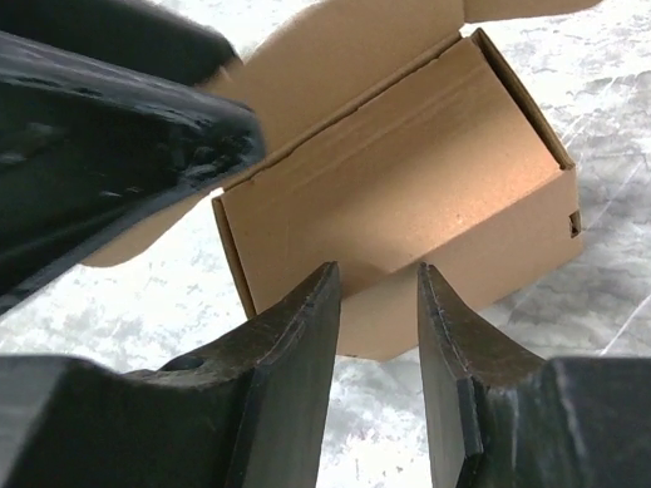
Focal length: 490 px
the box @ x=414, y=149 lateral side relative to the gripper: Right
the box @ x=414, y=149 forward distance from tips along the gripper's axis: 4cm
